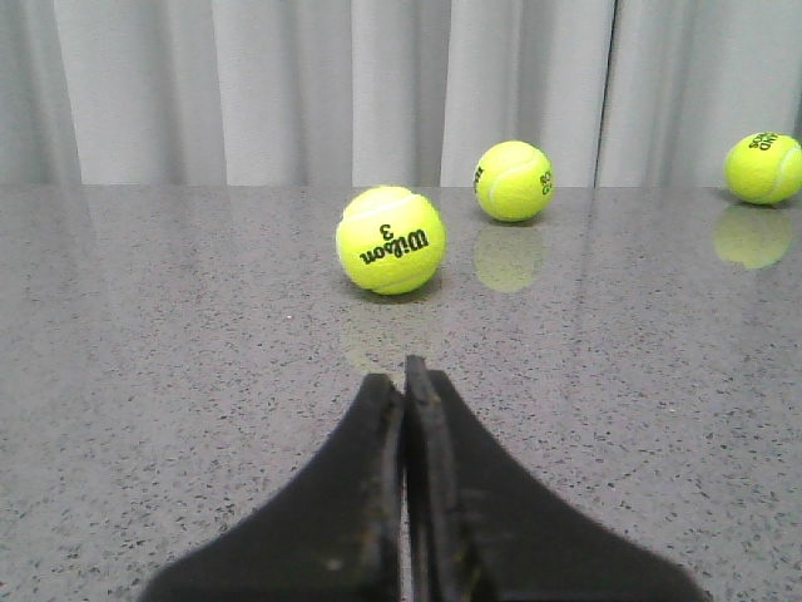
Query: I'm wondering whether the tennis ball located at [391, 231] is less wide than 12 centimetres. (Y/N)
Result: Y
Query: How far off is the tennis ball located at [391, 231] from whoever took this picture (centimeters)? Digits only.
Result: 37.5
